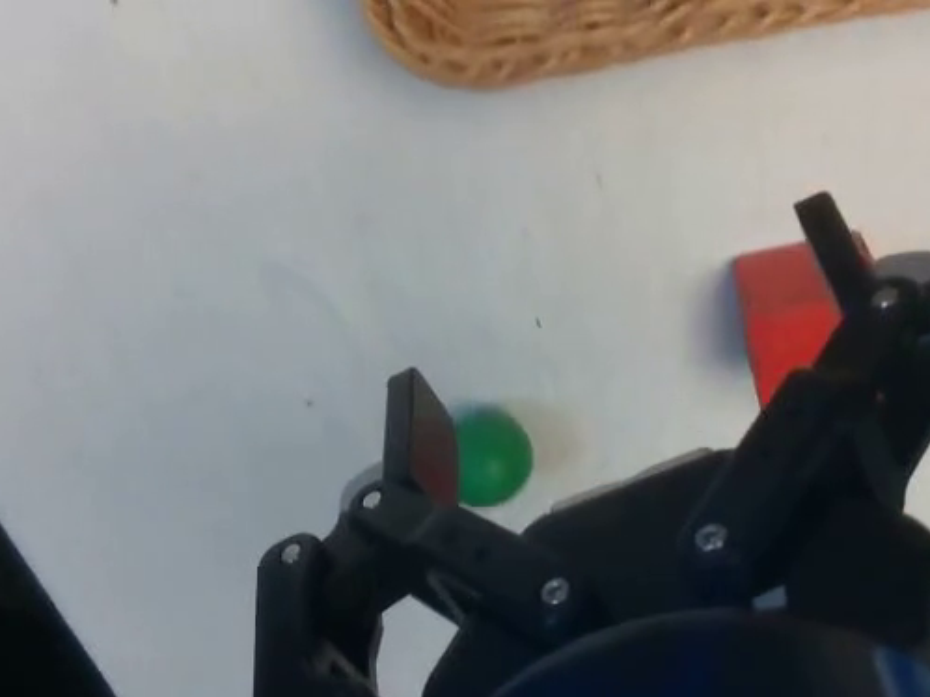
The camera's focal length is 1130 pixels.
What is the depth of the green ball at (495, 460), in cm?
50.1
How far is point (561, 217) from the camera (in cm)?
45.3
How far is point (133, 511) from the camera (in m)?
0.566
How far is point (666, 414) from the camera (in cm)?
51.2
